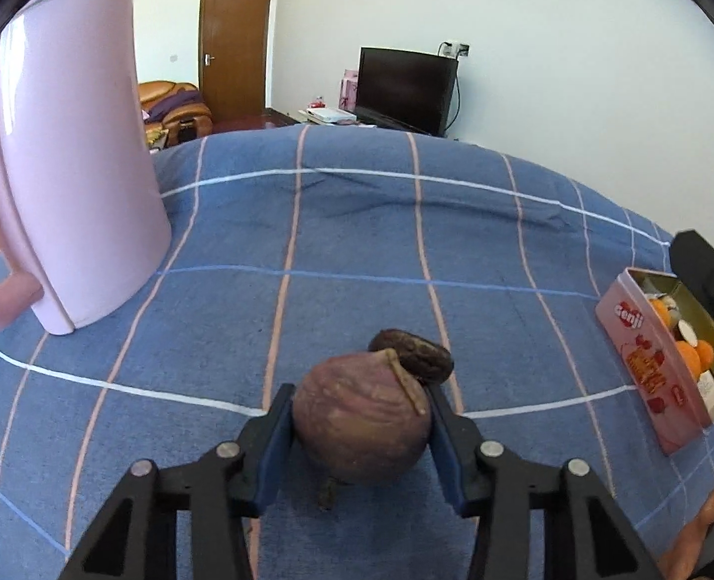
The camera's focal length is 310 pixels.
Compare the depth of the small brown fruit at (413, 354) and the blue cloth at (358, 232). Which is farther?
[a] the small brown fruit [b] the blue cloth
b
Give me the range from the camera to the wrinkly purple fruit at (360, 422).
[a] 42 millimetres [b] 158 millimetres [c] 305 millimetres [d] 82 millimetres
d
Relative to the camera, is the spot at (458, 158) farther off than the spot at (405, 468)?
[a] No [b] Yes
b
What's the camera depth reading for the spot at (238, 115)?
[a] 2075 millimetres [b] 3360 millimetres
b
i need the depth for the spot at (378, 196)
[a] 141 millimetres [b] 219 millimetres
b
